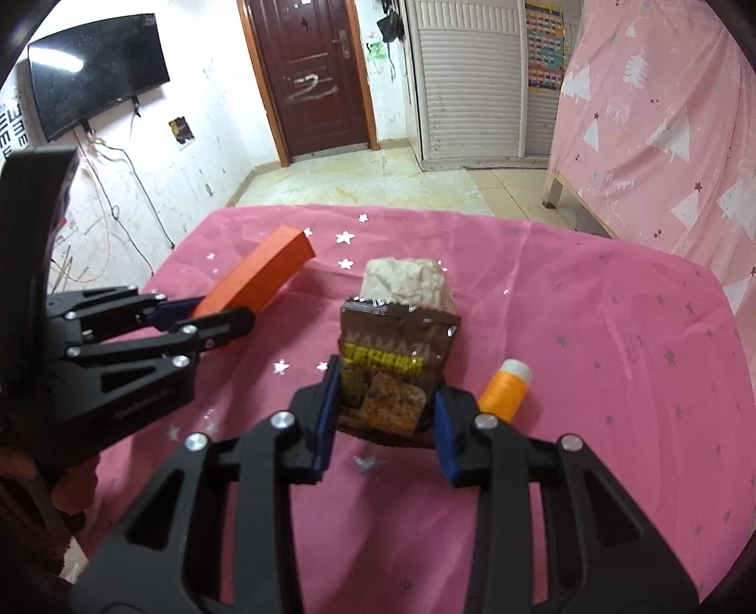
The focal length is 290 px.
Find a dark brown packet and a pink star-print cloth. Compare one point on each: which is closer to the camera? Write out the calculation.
Dark brown packet: pixel (379, 331), depth ≈ 10.5 cm
Pink star-print cloth: pixel (626, 333), depth ≈ 13.5 cm
Comparison: 10.5 < 13.5
Closer to the camera: dark brown packet
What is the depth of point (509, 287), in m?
0.17
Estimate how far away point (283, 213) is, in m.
0.27
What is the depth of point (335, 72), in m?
1.80
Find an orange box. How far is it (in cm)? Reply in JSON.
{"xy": [250, 286], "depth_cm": 16.1}
